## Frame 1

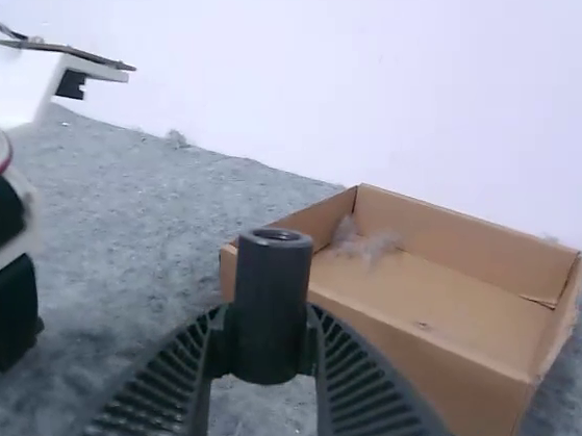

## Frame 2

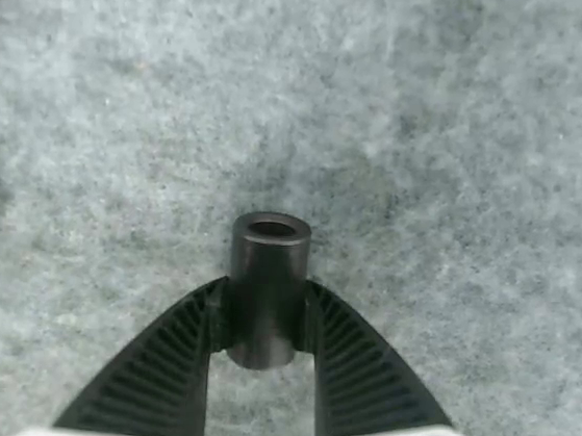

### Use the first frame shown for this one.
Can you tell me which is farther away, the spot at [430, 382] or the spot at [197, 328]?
spot at [430, 382]

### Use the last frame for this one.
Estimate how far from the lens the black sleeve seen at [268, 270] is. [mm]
108

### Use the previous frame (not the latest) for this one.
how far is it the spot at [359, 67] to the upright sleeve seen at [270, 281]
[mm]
366

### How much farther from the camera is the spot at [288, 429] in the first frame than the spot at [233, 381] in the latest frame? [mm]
61

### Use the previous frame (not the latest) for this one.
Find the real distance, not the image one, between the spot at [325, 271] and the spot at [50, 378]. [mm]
171

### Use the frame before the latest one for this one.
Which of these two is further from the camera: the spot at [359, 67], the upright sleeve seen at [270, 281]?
spot at [359, 67]

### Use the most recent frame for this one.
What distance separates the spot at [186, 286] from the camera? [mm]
130

